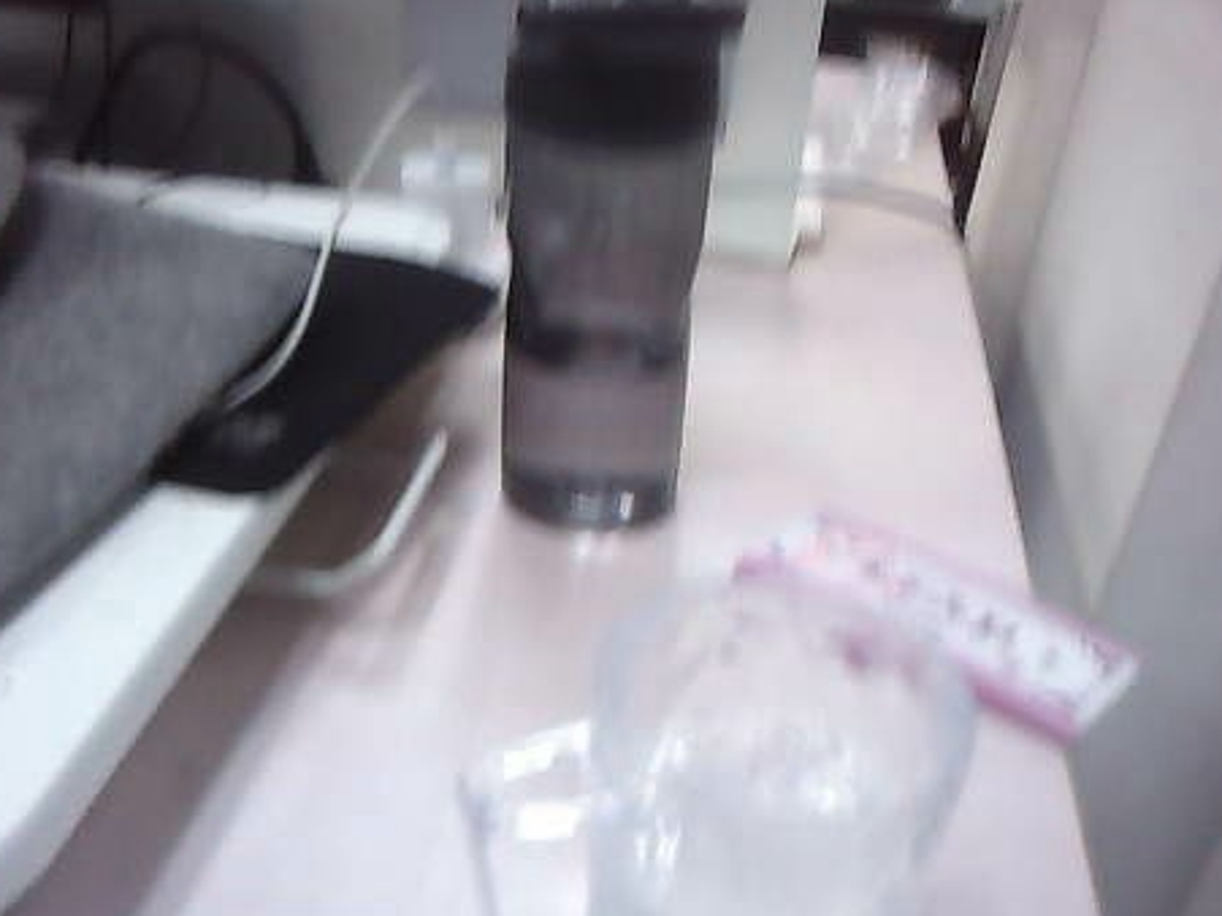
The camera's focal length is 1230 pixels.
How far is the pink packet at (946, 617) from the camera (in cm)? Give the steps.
Actual size: about 12.9 cm
Edges: (786, 534), (1110, 703)
Apparent size = sqrt((1110 - 786)^2 + (703 - 534)^2) = 365 px
Depth = focal length * actual size / apparent size = 1230 * 12.9 / 365 = 43.5 cm
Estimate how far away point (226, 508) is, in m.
0.369
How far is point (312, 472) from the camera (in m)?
0.404
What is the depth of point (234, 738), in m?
0.372
